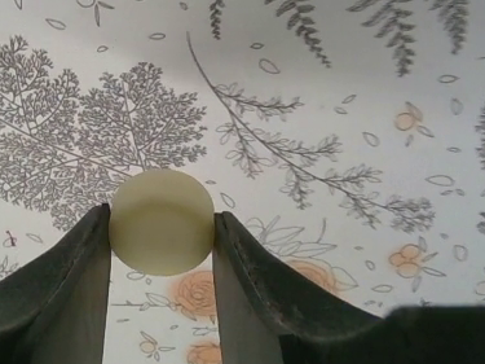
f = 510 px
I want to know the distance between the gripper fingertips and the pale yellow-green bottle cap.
Approximately 12 millimeters.

